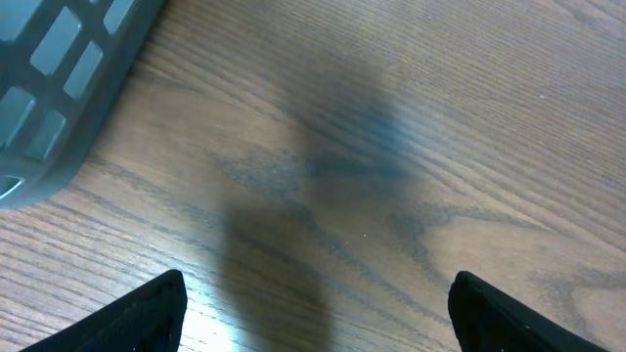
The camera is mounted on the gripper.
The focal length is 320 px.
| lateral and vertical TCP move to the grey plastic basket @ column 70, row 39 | 10.1 centimetres left; 6.6 centimetres up |
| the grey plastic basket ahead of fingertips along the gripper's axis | 7.2 centimetres |
